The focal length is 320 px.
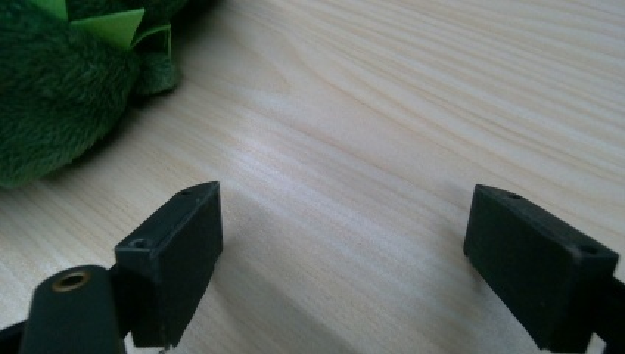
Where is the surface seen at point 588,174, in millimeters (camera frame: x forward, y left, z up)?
(116, -101, 1)

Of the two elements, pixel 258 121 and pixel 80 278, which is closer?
pixel 80 278

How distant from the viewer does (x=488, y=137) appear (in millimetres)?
124

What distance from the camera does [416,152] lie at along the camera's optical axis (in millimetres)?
121

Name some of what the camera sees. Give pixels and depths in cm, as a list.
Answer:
- toy (58, 96): 10.1 cm

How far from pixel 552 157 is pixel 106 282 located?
5.65 inches

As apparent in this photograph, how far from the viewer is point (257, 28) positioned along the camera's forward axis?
157 millimetres

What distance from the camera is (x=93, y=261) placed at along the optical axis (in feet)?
0.331

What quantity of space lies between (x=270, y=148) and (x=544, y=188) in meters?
0.100

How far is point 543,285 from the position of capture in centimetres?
6.5

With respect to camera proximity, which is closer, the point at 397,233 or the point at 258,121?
the point at 397,233

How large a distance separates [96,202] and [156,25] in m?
0.072

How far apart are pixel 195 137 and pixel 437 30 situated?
12.5 centimetres

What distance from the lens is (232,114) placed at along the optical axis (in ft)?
0.427

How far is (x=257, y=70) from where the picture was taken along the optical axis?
0.143m

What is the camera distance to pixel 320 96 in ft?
0.442

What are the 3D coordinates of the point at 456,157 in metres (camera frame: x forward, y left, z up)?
(0.120, -0.054, 0.007)

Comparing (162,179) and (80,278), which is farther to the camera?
(162,179)
